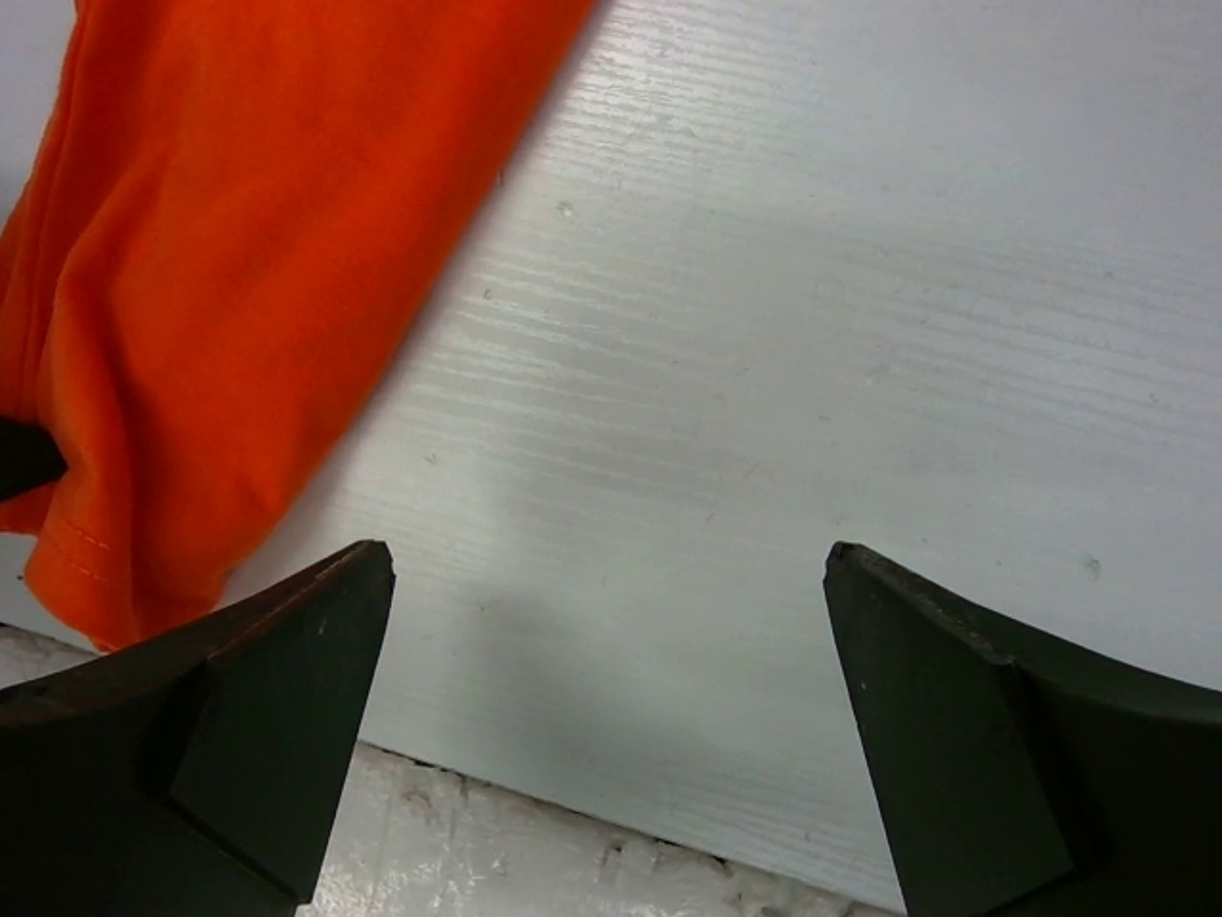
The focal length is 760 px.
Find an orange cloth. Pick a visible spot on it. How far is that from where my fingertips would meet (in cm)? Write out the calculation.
Where the fingertips would meet: pixel (604, 561), depth ≈ 14.9 cm
Orange cloth: pixel (260, 180), depth ≈ 17.3 cm
Ahead = object depth - fingertip depth = 17.3 - 14.9 = 2.4 cm
Right of the fingertips ≈ -8.0 cm
Down from the fingertips ≈ -8.5 cm
Distance = sqrt(ahead^2 + right^2 + down^2) = sqrt(2.4^2 + (-8.0)^2 + (-8.5)^2) = 11.9 cm
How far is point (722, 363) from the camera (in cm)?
17.1
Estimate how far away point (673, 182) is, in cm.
16.8
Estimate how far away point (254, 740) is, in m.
0.094
